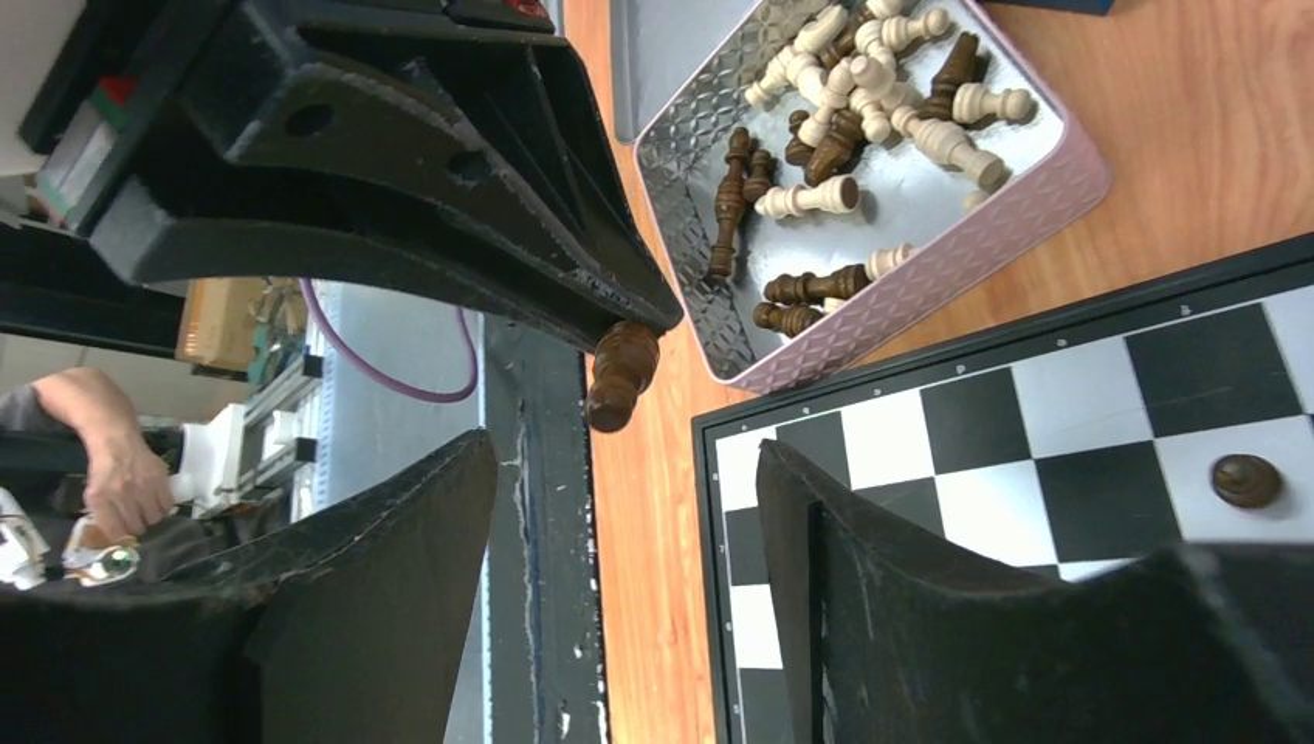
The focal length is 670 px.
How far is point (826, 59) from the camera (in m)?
0.33
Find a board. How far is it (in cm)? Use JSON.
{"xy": [1037, 434], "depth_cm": 23.3}
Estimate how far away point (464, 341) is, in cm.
58.2
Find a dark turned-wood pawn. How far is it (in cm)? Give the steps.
Position in the image: (626, 355)
Endpoints: (593, 369), (646, 386)
Size in pixels = √((646 - 593)² + (386 - 369)²) = 56 px
Physical size ≈ 1.4 cm
Distance = focal length × physical size / size in pixels = 670 × 1.4 / 56 = 16.7 cm
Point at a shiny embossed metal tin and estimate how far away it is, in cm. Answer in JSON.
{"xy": [910, 213], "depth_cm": 30.4}
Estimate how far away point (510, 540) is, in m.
0.48
